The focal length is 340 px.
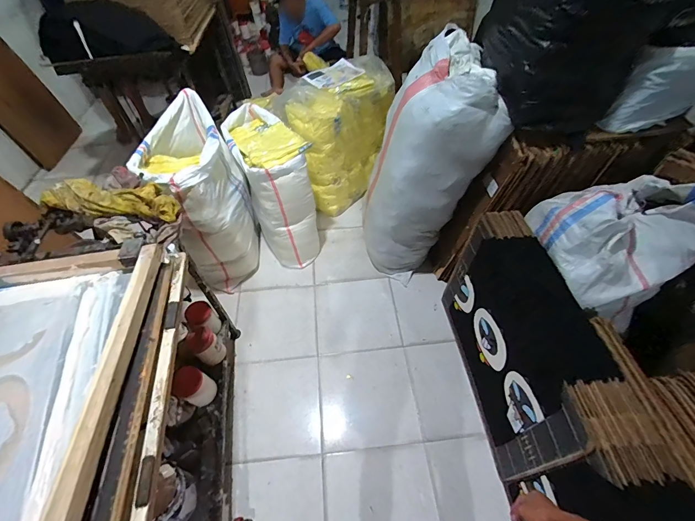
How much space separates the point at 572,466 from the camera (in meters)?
0.876

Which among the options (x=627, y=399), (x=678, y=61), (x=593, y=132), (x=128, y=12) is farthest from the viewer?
(x=128, y=12)

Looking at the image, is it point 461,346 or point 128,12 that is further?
point 128,12

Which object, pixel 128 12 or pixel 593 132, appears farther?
pixel 128 12

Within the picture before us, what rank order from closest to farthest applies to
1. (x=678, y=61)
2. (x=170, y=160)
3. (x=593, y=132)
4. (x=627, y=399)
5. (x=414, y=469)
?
(x=627, y=399) < (x=678, y=61) < (x=593, y=132) < (x=414, y=469) < (x=170, y=160)

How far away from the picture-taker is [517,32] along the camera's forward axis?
3.665 ft

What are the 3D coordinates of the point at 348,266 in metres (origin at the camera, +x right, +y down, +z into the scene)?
(0.005, 0.036, 1.923)

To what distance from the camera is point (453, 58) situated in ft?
4.544

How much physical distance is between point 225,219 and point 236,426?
885 millimetres

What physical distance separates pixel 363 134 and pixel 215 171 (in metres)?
0.992

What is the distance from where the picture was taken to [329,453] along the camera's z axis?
1.358 metres

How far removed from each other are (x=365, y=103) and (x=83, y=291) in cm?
165.2

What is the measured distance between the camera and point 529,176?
128.7 centimetres

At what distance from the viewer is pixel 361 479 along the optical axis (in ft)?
4.251

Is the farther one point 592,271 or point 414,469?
point 414,469

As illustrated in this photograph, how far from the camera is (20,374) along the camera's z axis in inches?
29.45

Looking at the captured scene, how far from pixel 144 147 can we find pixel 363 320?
125.8cm

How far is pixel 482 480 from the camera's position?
1.254 m

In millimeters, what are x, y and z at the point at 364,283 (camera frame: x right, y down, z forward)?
(94, 124, 1833)

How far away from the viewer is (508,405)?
3.813ft

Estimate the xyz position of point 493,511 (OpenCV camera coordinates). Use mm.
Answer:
(513, 878, 1189)

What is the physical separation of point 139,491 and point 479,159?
52.91 inches

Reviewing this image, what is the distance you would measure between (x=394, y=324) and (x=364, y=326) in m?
0.147
